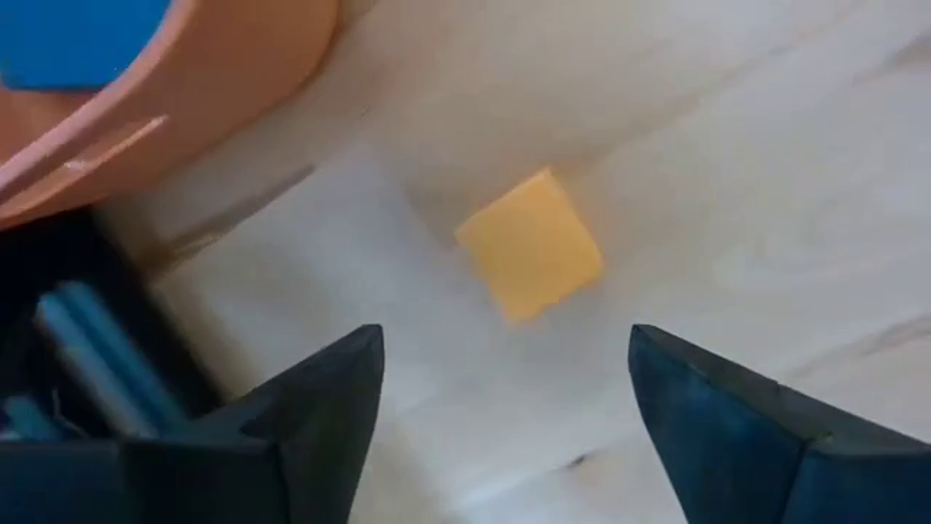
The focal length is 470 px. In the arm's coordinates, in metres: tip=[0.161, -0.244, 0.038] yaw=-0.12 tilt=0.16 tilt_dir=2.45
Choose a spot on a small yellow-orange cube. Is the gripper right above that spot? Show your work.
Small yellow-orange cube: pixel (530, 262)
Going straight down, the gripper lands at: (516, 313)
Offset right in the picture ~ 0.003 m
Offset up in the picture ~ 0.015 m
Picture right, in the arm's axes = (cos(yaw), sin(yaw)) = (cos(-0.12), sin(-0.12)) = (0.993, -0.120)
Picture up, in the arm's axes = (-sin(yaw), cos(yaw)) = (0.120, 0.993)
Move = offset right * picture right + offset up * picture up = 0.003 * (0.993, -0.120) + 0.015 * (0.120, 0.993) = (0.005, 0.015) m
Target = tip + move = (0.161, -0.244) + (0.005, 0.015) = (0.166, -0.229) m
Distance to move = sqrt(0.005**2 + 0.015**2) = 0.016 m
Lined up (within 0.02 m)? 0.016 < 0.02, so yes
